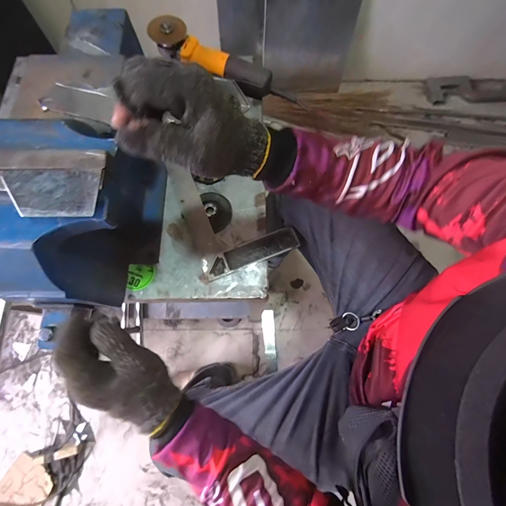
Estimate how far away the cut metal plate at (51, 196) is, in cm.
27.1
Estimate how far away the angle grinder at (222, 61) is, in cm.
62.3
